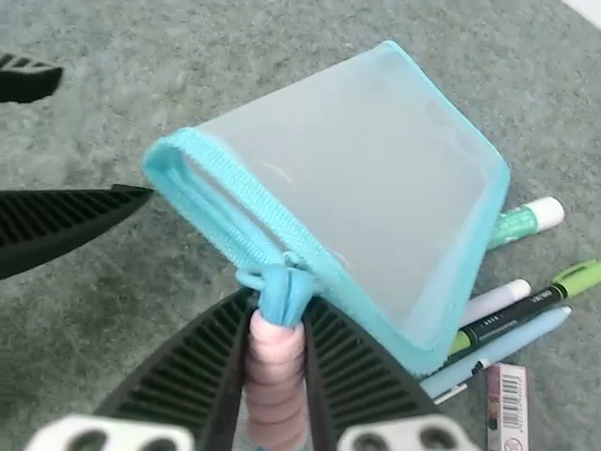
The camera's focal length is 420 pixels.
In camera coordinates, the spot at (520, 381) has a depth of 243 mm.
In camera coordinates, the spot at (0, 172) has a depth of 251 mm.
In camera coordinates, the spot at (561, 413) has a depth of 255 mm.
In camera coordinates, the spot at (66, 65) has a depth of 278 mm.
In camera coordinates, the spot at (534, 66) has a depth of 337 mm.
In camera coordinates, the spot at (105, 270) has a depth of 243 mm.
